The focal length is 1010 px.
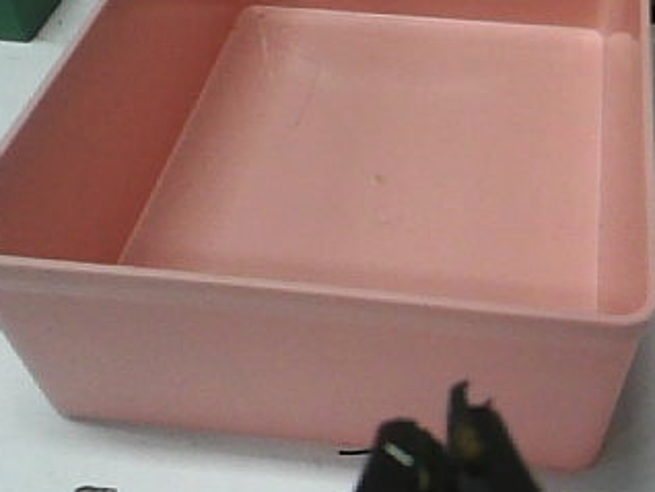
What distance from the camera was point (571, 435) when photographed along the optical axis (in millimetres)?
361

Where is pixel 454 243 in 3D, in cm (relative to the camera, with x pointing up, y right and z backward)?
(0.1, 5.9, -46.9)

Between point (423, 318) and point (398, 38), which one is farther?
point (398, 38)

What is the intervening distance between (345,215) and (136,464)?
152 mm

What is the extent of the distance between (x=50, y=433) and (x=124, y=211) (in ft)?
0.363

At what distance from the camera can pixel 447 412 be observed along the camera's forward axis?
1.120 ft

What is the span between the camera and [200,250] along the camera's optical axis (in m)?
0.478

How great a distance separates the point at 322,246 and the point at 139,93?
11.2 cm

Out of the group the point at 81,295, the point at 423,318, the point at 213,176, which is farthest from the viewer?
the point at 213,176

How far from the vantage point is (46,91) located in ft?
1.335

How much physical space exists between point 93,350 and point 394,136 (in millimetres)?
213

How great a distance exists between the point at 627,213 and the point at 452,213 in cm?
11.5

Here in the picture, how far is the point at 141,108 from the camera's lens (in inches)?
19.24

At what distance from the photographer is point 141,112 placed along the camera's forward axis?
0.489 metres

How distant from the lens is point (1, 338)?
1.490ft

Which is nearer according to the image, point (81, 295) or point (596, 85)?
point (81, 295)

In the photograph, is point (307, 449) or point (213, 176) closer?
point (307, 449)

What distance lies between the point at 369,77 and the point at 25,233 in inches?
9.07

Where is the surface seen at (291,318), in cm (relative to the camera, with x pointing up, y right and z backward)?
(-2.4, -1.2, -33.6)

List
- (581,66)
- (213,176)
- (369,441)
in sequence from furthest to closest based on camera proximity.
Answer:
(581,66) → (213,176) → (369,441)

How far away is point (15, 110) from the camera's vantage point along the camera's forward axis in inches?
22.38

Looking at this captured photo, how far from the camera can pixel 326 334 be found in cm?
34.0

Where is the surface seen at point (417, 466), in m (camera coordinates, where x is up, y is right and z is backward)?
(-0.021, 0.009, -0.099)
